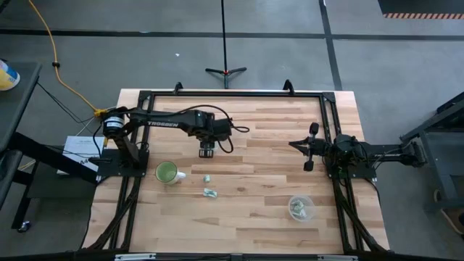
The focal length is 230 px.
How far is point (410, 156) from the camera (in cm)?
84.0
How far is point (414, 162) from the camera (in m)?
0.860
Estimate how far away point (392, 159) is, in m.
0.897
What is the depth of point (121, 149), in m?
0.836
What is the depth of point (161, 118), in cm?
70.0
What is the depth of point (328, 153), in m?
0.867
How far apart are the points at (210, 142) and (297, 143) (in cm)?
34.3
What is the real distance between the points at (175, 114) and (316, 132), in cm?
53.2
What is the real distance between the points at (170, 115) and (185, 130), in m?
0.068
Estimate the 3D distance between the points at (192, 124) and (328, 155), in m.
0.522
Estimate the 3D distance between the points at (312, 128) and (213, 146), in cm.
39.2
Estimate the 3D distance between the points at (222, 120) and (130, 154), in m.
0.388
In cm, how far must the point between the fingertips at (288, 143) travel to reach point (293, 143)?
1.8
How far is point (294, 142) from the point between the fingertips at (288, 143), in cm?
2.4
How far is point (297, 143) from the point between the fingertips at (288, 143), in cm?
3.4
